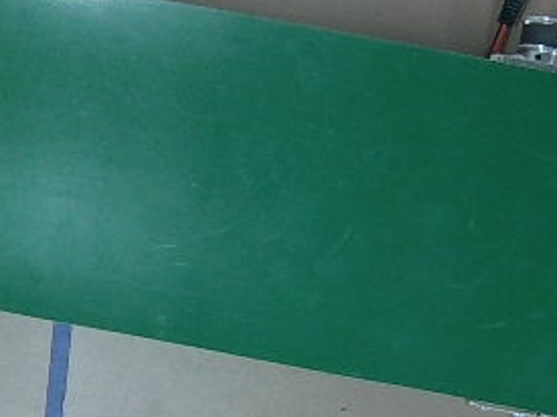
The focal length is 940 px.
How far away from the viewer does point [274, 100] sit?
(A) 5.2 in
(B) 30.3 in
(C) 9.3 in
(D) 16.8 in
D
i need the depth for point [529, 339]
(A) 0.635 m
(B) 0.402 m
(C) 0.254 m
B
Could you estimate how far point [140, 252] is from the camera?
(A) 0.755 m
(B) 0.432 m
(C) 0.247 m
B
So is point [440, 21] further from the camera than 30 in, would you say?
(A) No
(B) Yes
A
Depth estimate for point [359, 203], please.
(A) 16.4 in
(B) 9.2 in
A
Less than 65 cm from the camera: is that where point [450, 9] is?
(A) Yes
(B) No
A
